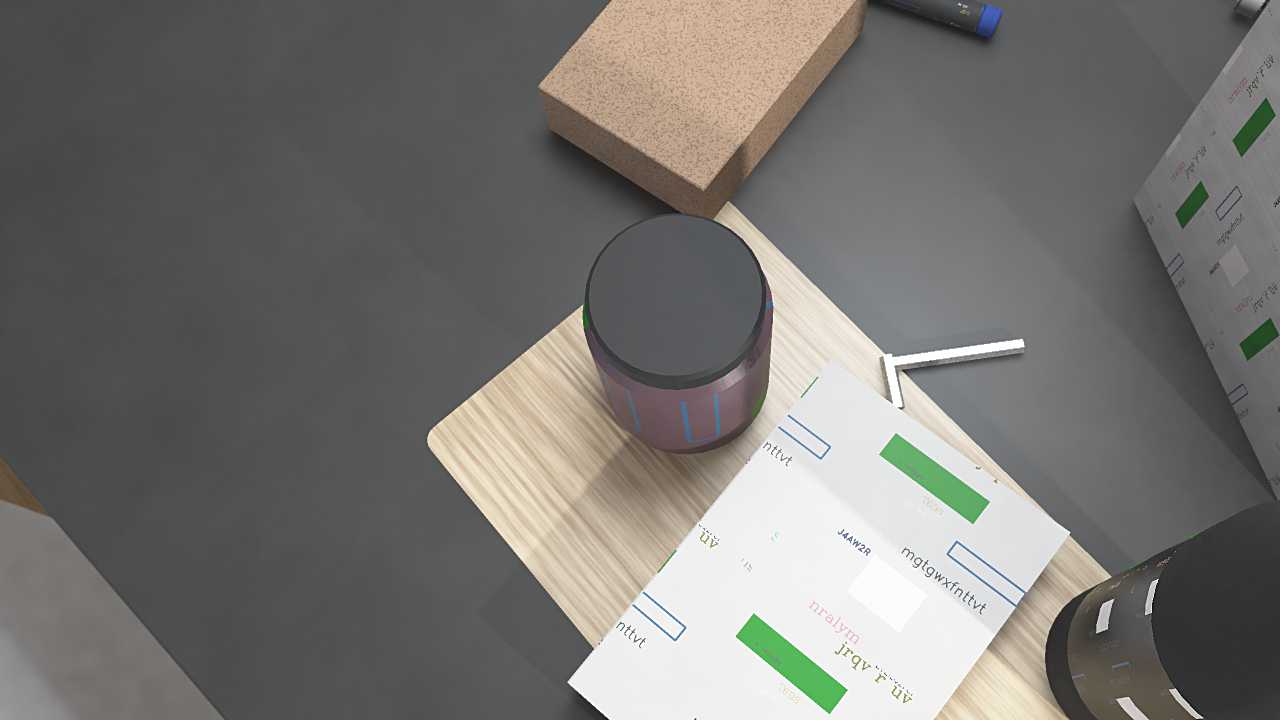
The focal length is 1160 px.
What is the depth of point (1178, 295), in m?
0.59
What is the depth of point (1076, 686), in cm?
49.7
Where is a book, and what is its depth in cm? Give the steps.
Pixel: (828, 577)
Opposite edges: (704, 515), (940, 708)
Size in the image = √((940 − 704)² + (708 − 515)²) = 305 px
Real size ≈ 13.3 cm
Distance = focal length × real size / size in the image = 1160 × 13.3 / 305 = 50.6 cm
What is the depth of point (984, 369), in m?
0.59
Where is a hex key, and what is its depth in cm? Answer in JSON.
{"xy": [938, 358], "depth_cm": 58.6}
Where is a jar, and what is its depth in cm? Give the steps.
Pixel: (680, 331)
Opposite edges: (585, 333), (771, 333)
Size in the image = 771 − 585 = 186 px
Real size ≈ 8.0 cm
Distance = focal length × real size / size in the image = 1160 × 8.0 / 186 = 49.9 cm
